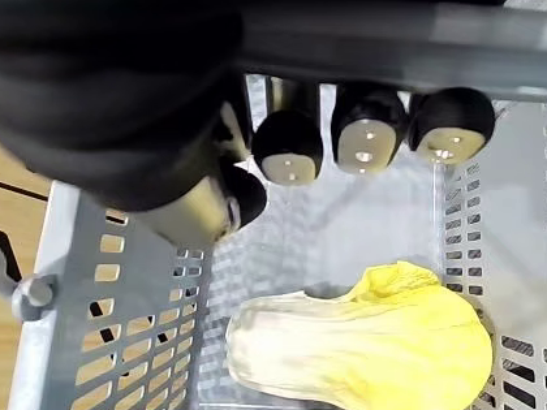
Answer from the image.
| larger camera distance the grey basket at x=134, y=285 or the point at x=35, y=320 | The grey basket at x=134, y=285. |
